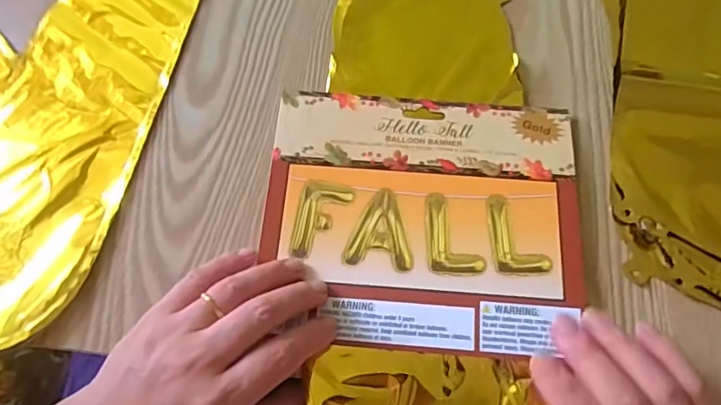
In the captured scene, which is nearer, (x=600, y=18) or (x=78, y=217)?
(x=78, y=217)

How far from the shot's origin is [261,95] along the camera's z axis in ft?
1.12

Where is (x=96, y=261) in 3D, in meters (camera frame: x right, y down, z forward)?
(-0.156, 0.035, 0.294)

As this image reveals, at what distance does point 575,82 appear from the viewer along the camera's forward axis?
350 millimetres

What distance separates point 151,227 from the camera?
30.5cm

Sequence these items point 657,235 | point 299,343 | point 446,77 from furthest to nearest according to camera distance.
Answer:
point 446,77 → point 657,235 → point 299,343

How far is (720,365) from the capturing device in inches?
11.24

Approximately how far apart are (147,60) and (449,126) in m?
0.21

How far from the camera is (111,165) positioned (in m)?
0.32

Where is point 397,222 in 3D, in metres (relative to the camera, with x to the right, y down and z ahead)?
(0.023, 0.012, 0.306)

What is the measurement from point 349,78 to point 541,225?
0.16 meters

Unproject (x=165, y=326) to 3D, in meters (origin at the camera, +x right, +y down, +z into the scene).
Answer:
(-0.099, 0.063, 0.253)

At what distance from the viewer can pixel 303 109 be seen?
33.6 cm

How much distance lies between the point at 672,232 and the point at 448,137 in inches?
5.90

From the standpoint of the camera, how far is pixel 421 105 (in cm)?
33.7

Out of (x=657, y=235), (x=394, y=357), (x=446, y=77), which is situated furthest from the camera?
(x=446, y=77)

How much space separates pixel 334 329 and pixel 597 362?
135 mm

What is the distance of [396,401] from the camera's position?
27.4 centimetres

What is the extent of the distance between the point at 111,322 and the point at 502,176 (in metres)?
0.25

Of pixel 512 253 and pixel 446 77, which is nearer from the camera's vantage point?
pixel 512 253

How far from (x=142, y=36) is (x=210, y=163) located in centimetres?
11.2

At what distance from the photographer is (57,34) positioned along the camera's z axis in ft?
1.15

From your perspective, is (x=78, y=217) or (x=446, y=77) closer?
(x=78, y=217)
